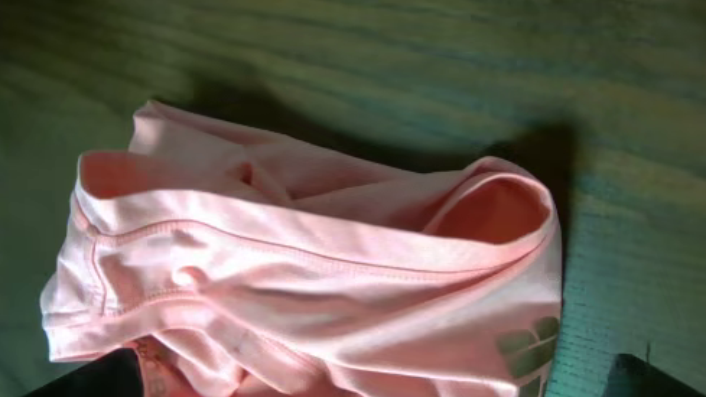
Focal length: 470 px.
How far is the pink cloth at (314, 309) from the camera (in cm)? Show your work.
Real size ≈ 22.0 cm
Edges: (58, 268), (554, 349)
Apparent size = sqrt((554 - 58)^2 + (349 - 268)^2) = 503 px
Distance from the camera = focal length * real size / apparent size = 470 * 22.0 / 503 = 20.6 cm
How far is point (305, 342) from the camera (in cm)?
18.7
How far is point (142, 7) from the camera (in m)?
0.25
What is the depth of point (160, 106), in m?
0.26
